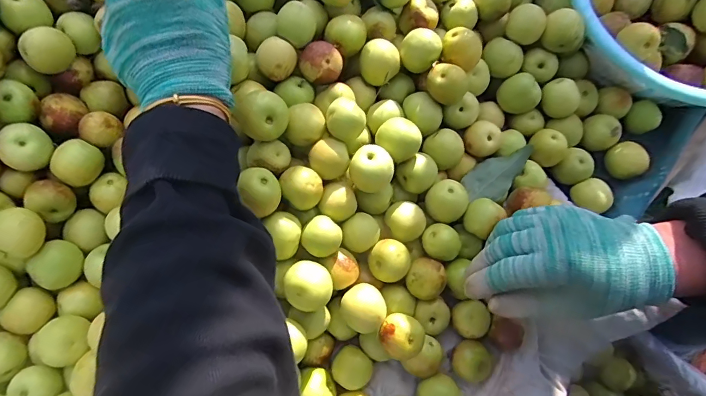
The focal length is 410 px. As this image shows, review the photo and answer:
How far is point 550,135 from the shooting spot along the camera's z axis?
404 mm

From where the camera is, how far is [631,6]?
432 millimetres

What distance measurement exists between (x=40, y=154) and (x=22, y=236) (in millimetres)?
70

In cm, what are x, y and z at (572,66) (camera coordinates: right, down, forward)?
(23.2, -13.9, 43.8)

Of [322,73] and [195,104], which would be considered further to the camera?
[322,73]

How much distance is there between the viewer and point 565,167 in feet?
1.358

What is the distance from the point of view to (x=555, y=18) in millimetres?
392

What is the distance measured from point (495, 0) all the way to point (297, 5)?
0.617 feet

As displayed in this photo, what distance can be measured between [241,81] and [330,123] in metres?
0.086

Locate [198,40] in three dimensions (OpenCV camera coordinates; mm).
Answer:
(-94, -96, 253)

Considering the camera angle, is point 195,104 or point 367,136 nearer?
point 195,104

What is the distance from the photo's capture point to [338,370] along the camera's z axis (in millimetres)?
361

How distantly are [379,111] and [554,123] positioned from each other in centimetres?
18.5

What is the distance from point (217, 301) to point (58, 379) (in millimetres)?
219

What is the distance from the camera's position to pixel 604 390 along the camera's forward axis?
20.52 inches

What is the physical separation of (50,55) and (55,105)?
0.134 ft

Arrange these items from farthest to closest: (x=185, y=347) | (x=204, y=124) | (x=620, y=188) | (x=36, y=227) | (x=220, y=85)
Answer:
(x=620, y=188) → (x=36, y=227) → (x=220, y=85) → (x=204, y=124) → (x=185, y=347)

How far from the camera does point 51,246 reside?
34.1cm

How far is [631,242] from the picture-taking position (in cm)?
28.4

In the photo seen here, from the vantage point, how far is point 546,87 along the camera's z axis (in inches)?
16.17

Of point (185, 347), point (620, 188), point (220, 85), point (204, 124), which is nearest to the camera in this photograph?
point (185, 347)

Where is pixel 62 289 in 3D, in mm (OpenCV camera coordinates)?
(-241, 76, 343)

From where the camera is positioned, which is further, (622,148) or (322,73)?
(622,148)
